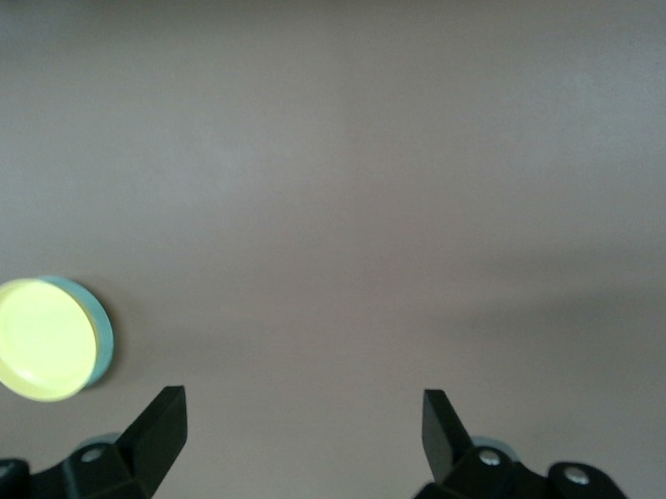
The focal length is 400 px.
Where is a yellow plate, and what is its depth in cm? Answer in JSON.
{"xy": [47, 332], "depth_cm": 61.6}
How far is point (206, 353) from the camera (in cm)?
60.8
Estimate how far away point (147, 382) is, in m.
0.627
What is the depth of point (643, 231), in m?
0.511
